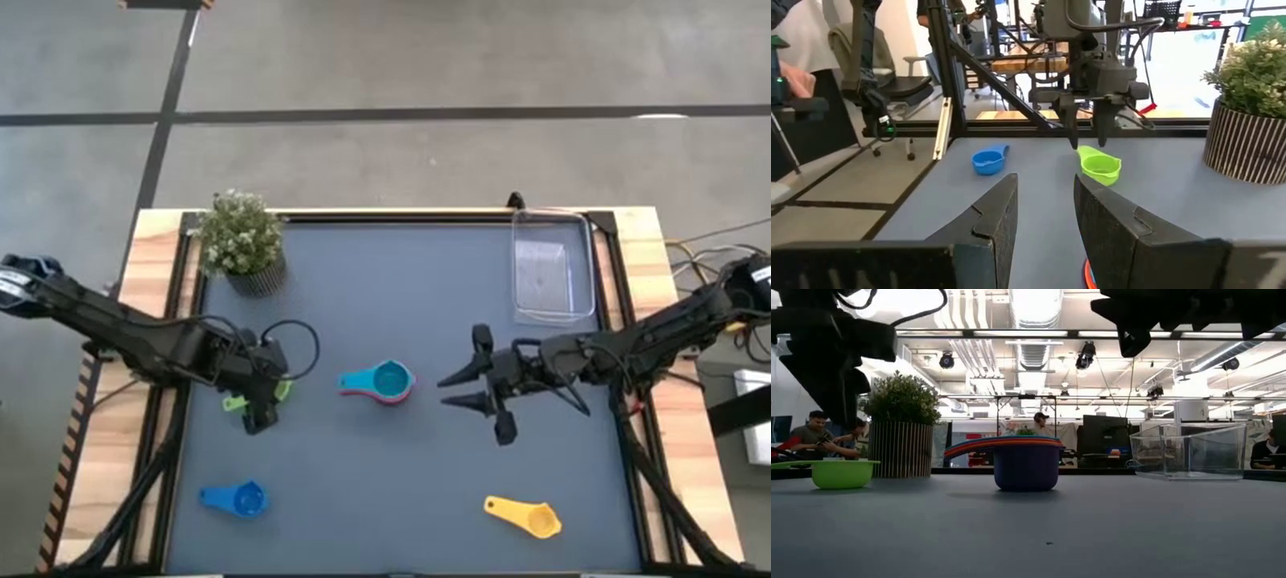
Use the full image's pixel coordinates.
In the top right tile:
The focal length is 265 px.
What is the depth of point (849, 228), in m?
1.612
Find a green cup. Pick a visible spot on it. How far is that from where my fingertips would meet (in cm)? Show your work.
Where the fingertips would meet: at (1053, 188), depth ≈ 10.9 cm
Green cup: at (1100, 167), depth ≈ 45.1 cm
Forward = object depth - fingertip depth = 45.1 - 10.9 = 34.2 cm
Right of the fingertips ≈ 11.3 cm
Down from the fingertips ≈ 2.2 cm
Total distance = sqrt(forward^2 + right^2 + down^2) = sqrt(34.2^2 + 11.3^2 + 2.2^2) = 36.1 cm
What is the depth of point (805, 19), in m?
2.066
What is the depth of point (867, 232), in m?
0.380
